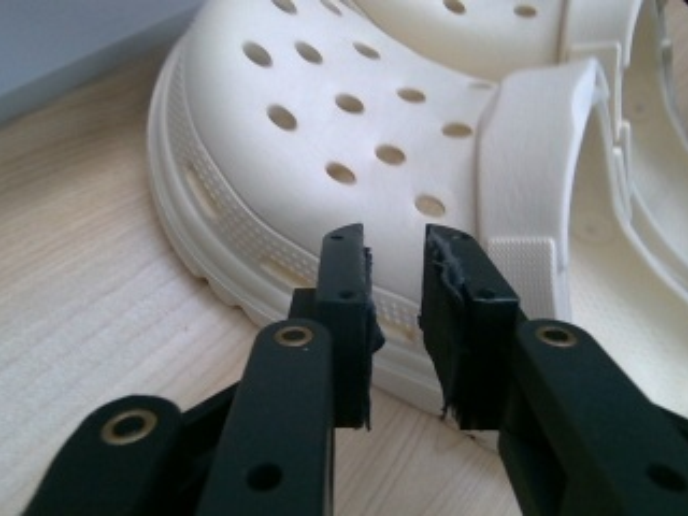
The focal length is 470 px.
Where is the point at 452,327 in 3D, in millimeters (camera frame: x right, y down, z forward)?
(19, 12, 83)

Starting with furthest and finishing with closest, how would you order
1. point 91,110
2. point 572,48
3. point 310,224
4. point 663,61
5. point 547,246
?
point 663,61 > point 91,110 > point 572,48 > point 310,224 > point 547,246

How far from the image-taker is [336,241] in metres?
0.099

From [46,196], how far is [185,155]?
59 millimetres

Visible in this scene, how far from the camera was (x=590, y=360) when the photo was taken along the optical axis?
0.066 metres

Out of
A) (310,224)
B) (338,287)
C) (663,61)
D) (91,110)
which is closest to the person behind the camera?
(338,287)

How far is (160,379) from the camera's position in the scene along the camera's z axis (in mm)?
158

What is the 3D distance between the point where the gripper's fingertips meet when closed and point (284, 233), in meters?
0.043

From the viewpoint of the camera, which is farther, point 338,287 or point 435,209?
point 435,209

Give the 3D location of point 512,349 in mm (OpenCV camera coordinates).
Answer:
(27, 14, 73)

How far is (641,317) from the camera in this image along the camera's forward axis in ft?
0.602

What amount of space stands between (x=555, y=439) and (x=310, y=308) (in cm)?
4.5

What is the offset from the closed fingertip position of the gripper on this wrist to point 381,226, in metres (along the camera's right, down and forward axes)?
(0.000, -0.011, 0.019)

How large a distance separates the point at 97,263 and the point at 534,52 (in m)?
0.179

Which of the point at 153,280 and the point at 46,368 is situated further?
the point at 153,280

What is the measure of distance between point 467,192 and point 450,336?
0.212ft

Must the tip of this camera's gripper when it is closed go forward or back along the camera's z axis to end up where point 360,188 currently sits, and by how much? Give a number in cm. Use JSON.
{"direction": "forward", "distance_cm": 3.1}

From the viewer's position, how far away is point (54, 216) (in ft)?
0.547

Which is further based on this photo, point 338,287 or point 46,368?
point 46,368

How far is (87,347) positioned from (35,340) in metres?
0.015

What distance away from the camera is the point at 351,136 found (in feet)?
0.493

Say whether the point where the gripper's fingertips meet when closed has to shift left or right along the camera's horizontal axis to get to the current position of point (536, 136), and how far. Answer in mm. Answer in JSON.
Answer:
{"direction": "right", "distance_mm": 43}

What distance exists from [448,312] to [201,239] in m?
0.101

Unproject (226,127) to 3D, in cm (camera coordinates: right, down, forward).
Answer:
(-3.6, -4.0, 14.3)

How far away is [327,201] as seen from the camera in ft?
0.456

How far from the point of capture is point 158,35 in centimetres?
20.5

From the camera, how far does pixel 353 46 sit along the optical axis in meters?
0.169
